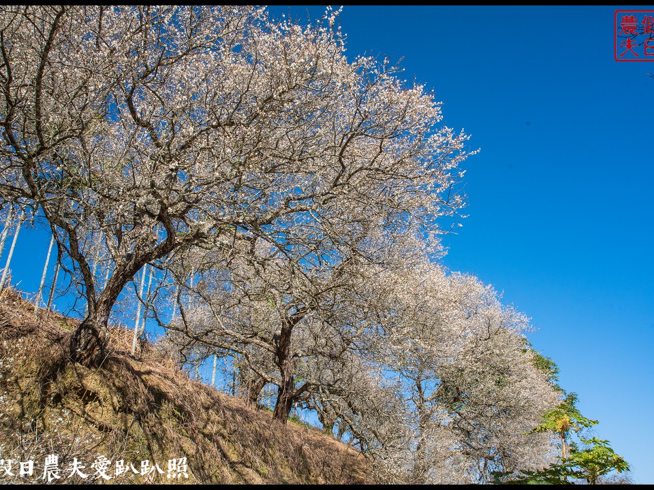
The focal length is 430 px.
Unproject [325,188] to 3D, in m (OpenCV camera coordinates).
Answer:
(-0.03, -1.05, 7.92)

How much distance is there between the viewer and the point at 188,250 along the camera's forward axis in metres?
9.04

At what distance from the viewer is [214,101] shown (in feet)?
22.7

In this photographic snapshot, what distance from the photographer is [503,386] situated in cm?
1602

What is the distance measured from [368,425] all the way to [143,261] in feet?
23.7

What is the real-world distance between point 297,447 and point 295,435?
735 mm

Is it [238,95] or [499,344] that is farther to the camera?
[499,344]

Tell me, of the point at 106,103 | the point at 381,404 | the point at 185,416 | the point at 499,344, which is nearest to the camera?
the point at 106,103

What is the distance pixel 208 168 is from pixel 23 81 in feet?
8.55

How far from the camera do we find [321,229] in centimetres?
777

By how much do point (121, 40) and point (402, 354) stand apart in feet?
26.7

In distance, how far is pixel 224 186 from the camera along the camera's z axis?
6.76 metres

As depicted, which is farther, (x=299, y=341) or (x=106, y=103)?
(x=299, y=341)

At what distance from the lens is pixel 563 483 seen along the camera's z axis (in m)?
4.87

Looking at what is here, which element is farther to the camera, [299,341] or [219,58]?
[299,341]

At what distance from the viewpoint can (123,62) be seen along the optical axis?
6.34 metres

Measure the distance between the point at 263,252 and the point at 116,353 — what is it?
4777mm

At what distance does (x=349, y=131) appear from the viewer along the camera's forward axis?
7491 millimetres

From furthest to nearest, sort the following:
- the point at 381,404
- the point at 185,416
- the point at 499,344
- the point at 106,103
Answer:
the point at 499,344
the point at 381,404
the point at 185,416
the point at 106,103

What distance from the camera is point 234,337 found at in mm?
10277

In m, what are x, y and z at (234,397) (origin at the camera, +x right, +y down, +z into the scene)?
(-2.63, 4.34, 12.23)

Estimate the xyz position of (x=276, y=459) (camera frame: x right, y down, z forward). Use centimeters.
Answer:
(-115, 486, 972)

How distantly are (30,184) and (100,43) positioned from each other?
90.4 inches
